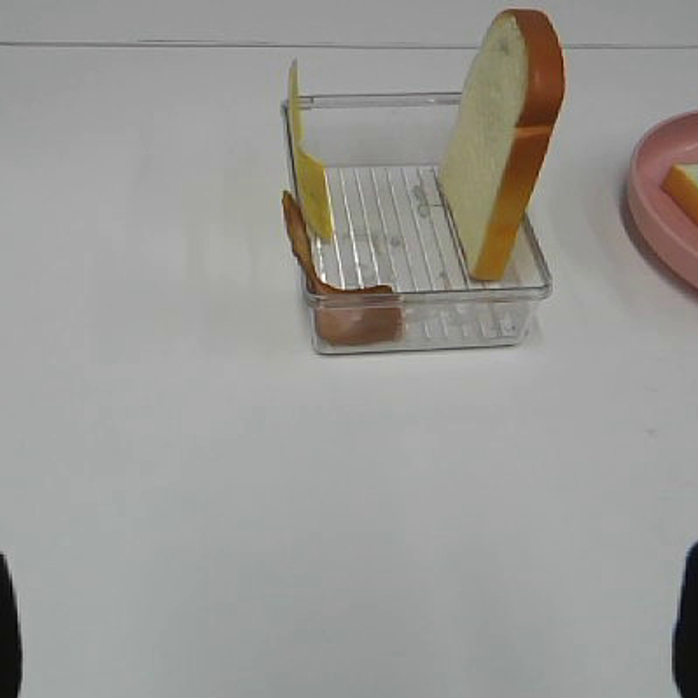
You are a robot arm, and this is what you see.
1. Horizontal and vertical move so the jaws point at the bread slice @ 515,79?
94mm right, then 59mm up
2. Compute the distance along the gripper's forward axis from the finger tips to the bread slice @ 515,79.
382mm
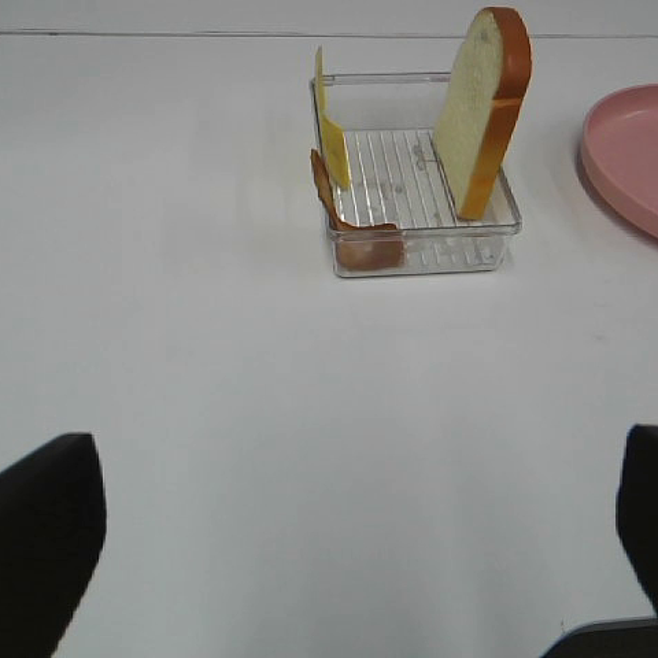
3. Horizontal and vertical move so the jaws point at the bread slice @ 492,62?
94mm right, then 59mm up
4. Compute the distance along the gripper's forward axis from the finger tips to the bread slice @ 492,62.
382mm
